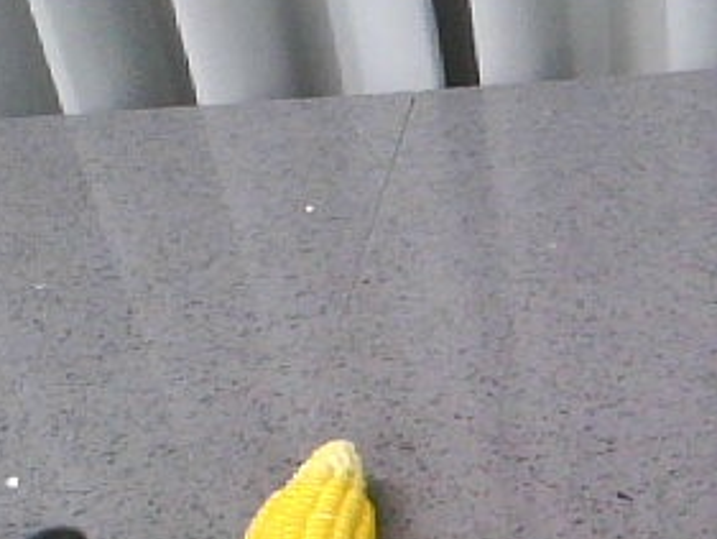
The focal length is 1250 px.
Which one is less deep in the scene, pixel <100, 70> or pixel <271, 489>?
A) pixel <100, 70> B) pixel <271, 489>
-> B) pixel <271, 489>
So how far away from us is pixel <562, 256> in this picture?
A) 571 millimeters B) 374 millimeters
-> A) 571 millimeters
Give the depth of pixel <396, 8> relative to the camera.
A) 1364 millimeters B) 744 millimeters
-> B) 744 millimeters
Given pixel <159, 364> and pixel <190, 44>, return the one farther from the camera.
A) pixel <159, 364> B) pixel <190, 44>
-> B) pixel <190, 44>
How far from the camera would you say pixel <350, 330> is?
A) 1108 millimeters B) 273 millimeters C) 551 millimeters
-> C) 551 millimeters
